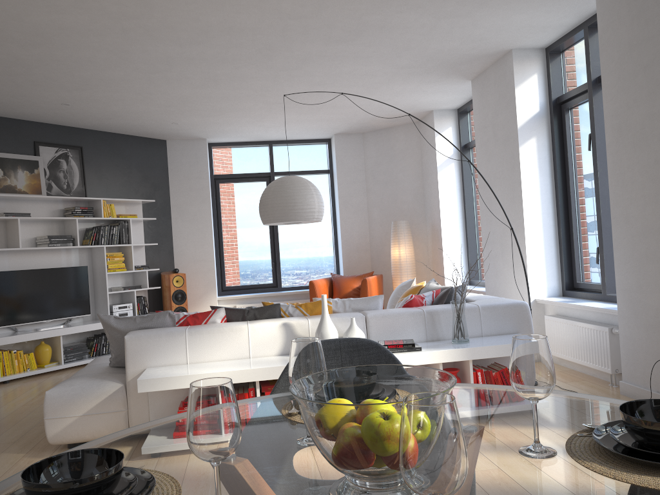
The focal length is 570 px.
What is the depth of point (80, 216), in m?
7.16
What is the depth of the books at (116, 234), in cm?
752.6
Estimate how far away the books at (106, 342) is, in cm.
725.1
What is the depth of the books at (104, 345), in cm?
722.4
